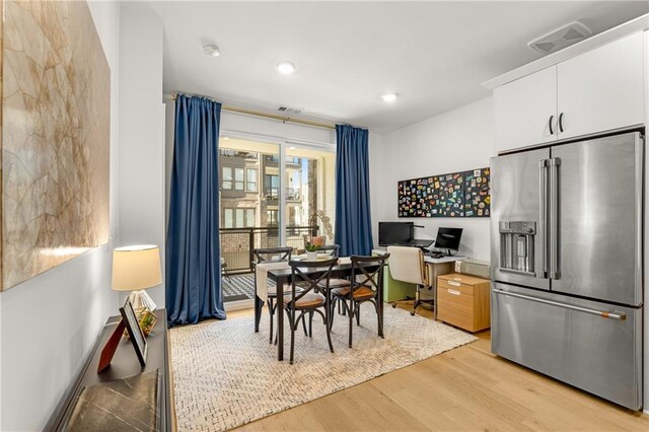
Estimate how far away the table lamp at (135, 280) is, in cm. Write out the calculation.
Edges: (136, 244), (136, 312)
Real size ≈ 38.4 cm
Size in the image = 312 - 244 = 68 px
Focal length ≈ 310 px
Distance from the camera = focal length × real size / size in the image = 310 × 38.4 / 68 = 175.1 cm
